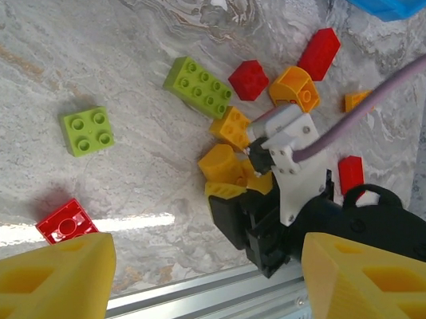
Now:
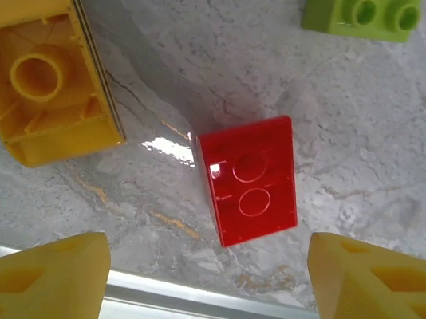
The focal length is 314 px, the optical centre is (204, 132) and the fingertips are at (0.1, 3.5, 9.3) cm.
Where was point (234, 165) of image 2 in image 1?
[59, 229]
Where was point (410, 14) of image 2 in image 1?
[107, 136]
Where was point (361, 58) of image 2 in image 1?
[107, 151]
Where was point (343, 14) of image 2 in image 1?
[77, 148]
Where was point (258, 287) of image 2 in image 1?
[121, 287]
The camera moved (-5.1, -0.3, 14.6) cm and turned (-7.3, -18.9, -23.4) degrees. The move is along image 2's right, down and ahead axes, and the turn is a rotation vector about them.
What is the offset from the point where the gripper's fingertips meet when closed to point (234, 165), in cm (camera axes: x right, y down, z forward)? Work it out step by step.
Match in image 1: (59, 229)
Lens distortion: small
Corrected for the turn = (59, 229) rotated by (7.3, 18.9, 23.4) degrees = (156, 142)
Parallax in x = 156 − 234 = -78 px
Pixels from centre = 156 − 204 = -48 px
Depth = (focal length × move right − pixels from centre × move ahead) / parallax = (314 × (-5.1) − (-48) × 14.6) / (-78) = (-1601.4 − (-700.8)) / (-78) = -900.6 / (-78) = 11.5 cm
Right of the camera = (x − centre x) × depth / focal length = (234 − 204) × 11.5 / 314 = 1.1 cm
Down from the camera = (y − centre y) × depth / focal length = (165 − 132) × 11.5 / 314 = 1.2 cm
From the fingertips = (right, down, depth) − fingertips = (1.1, 1.2, 11.5) − (0.1, 3.5, 9.3) = (1.0, -2.3, 2.2) cm
Between the fingers? no
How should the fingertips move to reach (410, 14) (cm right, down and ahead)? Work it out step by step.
Match in image 1: (107, 136)
Lens distortion: small
Corrected for the turn = (107, 136) rotated by (7.3, 18.9, 23.4) degrees = (225, 80)
Parallax in x = 225 − 410 = -185 px
Pixels from centre = 225 − 204 = 21 px
Depth = (focal length × move right − pixels from centre × move ahead) / parallax = (314 × (-5.1) − 21 × 14.6) / (-185) = (-1601.4 − 306.6) / (-185) = -1908 / (-185) = 10.3 cm
Right of the camera = (x − centre x) × depth / focal length = (410 − 204) × 10.3 / 314 = 6.8 cm
Down from the camera = (y − centre y) × depth / focal length = (14 − 132) × 10.3 / 314 = -3.9 cm
From the fingertips = (right, down, depth) − fingertips = (6.8, -3.9, 10.3) − (0.1, 3.5, 9.3) = (6.7, -7.4, 1.0) cm
Between the fingers? no
